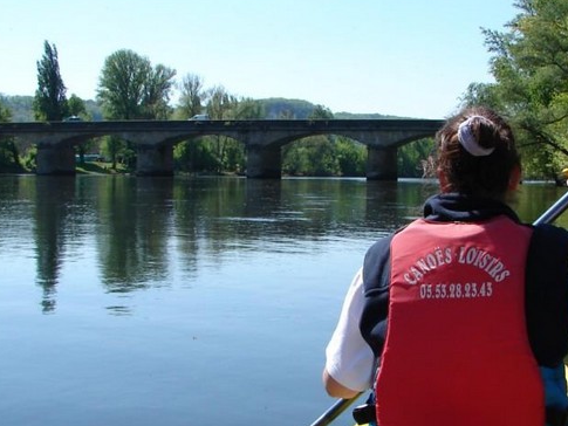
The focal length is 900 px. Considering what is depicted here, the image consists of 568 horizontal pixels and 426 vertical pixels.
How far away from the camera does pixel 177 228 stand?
63.4 ft

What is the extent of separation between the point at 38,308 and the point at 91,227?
988cm

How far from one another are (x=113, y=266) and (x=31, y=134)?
5955 centimetres

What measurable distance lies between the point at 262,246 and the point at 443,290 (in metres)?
13.7

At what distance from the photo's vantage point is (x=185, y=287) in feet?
36.1

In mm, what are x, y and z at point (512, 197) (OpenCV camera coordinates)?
(659, -46, 2597)

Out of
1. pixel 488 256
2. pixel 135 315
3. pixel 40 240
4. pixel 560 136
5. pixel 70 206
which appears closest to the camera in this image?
pixel 488 256

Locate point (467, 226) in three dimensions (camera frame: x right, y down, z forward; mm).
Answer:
(491, 36, 2403)

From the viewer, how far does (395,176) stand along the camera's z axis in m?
63.3

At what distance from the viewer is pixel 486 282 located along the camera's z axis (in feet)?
7.61

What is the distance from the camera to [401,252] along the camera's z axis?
2.43 m

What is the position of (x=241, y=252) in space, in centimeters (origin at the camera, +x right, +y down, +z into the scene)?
(-70, 65, 1499)

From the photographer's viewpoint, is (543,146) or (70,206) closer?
(70,206)

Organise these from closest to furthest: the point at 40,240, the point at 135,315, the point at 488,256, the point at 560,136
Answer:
the point at 488,256 → the point at 135,315 → the point at 40,240 → the point at 560,136

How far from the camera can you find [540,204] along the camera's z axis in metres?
27.2

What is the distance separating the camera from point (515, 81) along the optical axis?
127 ft

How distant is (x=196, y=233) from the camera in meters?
18.3

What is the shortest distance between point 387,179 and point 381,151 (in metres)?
2.33

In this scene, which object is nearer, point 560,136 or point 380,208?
point 380,208

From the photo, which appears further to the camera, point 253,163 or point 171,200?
point 253,163

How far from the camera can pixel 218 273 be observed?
12322mm

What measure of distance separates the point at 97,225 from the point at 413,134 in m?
41.7

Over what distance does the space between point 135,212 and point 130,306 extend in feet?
50.8
